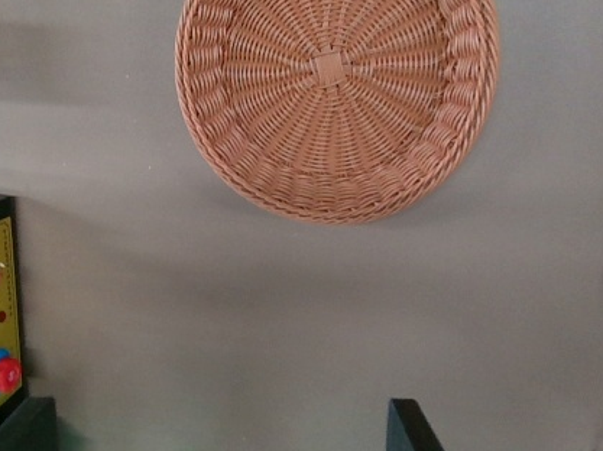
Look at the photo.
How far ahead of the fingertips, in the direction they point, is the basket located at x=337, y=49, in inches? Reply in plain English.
16.1 inches more.
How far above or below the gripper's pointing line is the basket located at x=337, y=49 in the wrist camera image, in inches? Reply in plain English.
About 6.2 inches up.
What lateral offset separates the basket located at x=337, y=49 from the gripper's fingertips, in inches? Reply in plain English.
3.2 inches to the right to line up with the basket located at x=337, y=49.
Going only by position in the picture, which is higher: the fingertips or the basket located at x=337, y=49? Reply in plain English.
In the picture, the basket located at x=337, y=49 appears higher than the fingertips.
